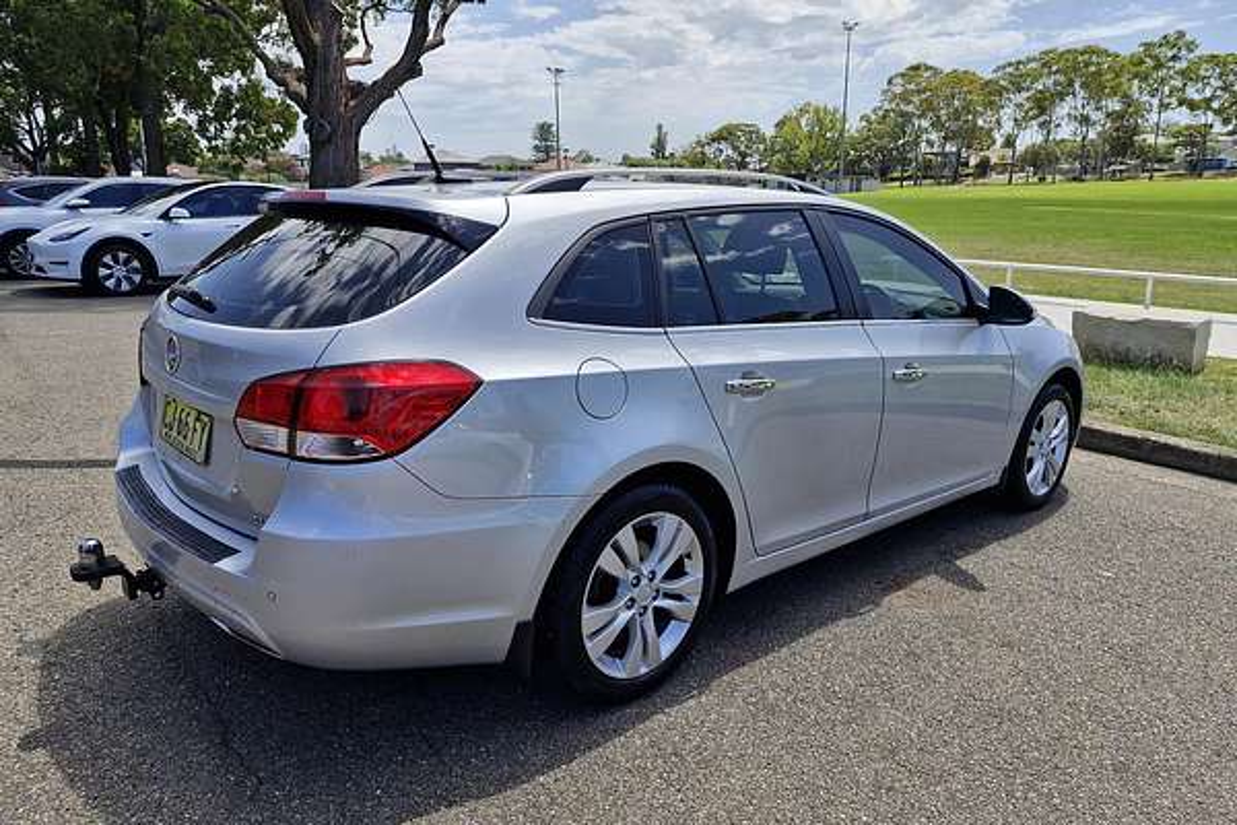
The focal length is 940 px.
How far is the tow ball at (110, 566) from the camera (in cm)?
282.6
